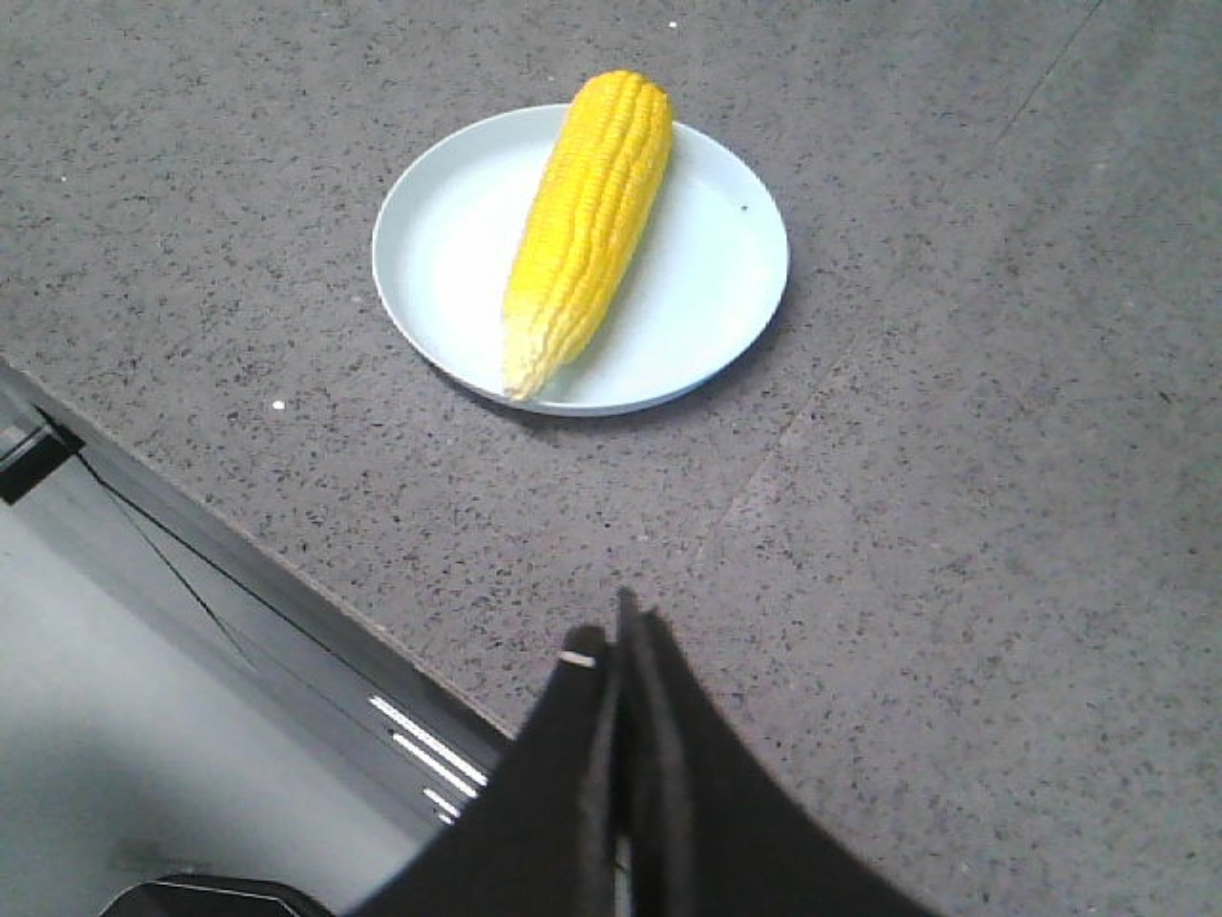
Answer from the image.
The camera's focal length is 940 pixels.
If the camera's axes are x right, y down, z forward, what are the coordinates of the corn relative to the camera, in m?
(0.000, -0.113, 0.401)
